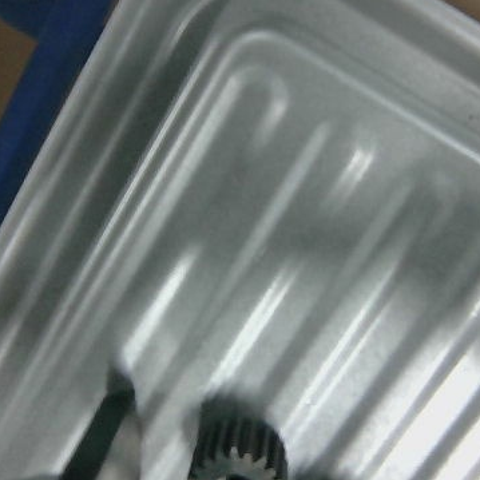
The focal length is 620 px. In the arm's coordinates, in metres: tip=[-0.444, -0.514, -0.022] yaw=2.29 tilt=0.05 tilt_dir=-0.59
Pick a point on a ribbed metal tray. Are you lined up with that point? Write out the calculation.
Ribbed metal tray: pixel (314, 201)
Where the gripper would land: (322, 405)
Error right in the image ≈ -0.001 m
Error up in the image ≈ 0.057 m
Image right, in the arm's axes = (cos(yaw), sin(yaw)) = (cos(2.29), sin(2.29)) = (-0.659, 0.752)
Image up, in the arm's axes = (-sin(yaw), cos(yaw)) = (-0.752, -0.659)
Move = error right × image right + error up × image up = -0.001 × (-0.659, 0.752) + 0.057 × (-0.752, -0.659) = (-0.042, -0.038) m
Target = tip + move = (-0.444, -0.514) + (-0.042, -0.038) = (-0.486, -0.552) m
Length of the move = √((-0.042)² + (-0.038)²) = 0.057 m
Lined up (within 0.02 m)? 0.057 ≥ 0.02, so no
